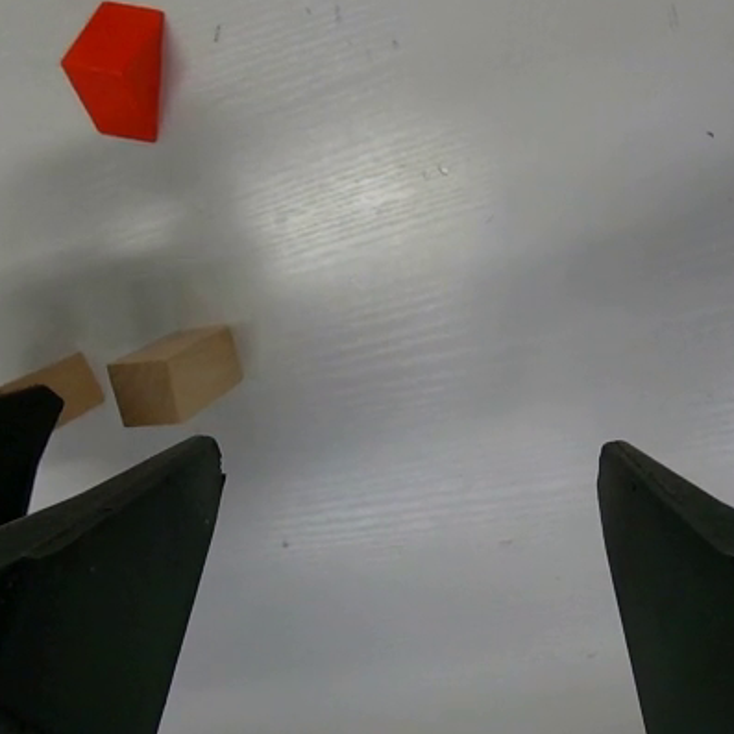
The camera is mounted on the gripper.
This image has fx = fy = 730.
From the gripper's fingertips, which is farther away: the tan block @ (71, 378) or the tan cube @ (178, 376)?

tan block

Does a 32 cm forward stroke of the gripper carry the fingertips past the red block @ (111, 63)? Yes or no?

yes

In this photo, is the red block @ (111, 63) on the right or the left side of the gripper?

left

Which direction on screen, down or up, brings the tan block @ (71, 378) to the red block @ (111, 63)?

up

